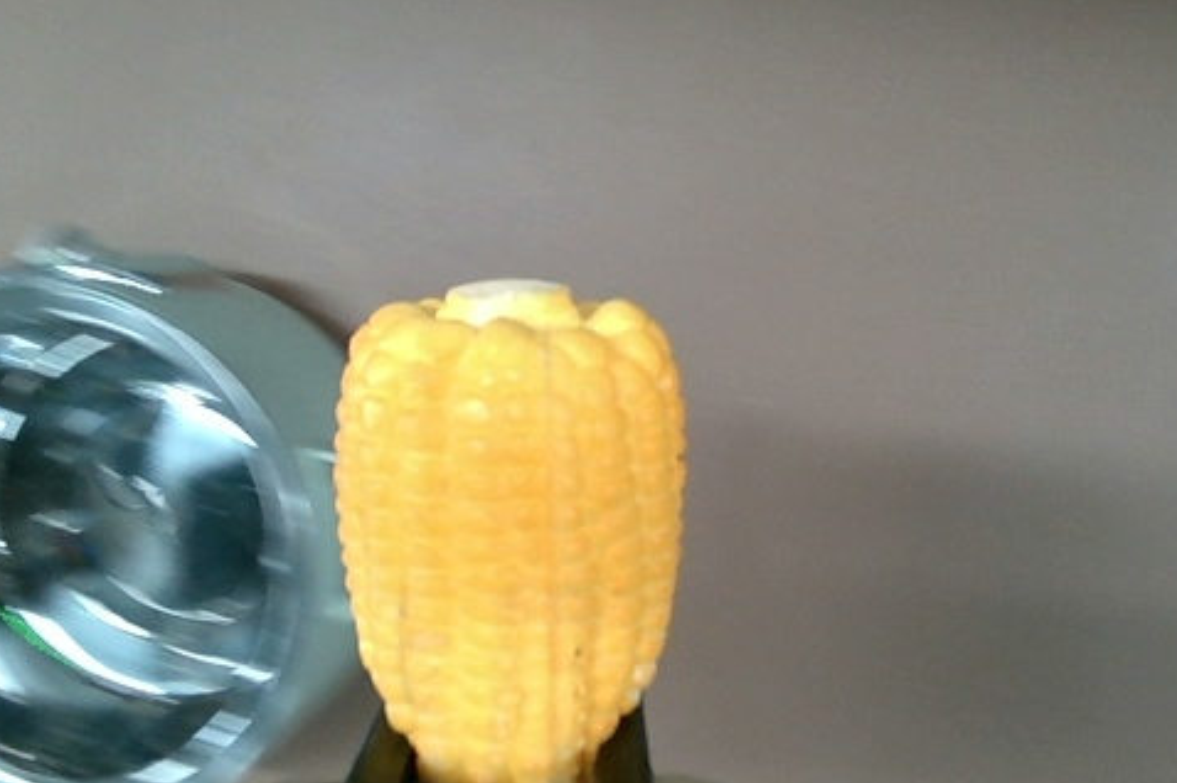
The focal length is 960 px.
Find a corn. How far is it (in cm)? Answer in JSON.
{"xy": [513, 414], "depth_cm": 11.4}
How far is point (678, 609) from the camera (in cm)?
49.8
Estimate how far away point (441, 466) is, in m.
0.116
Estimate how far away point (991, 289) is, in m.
0.459
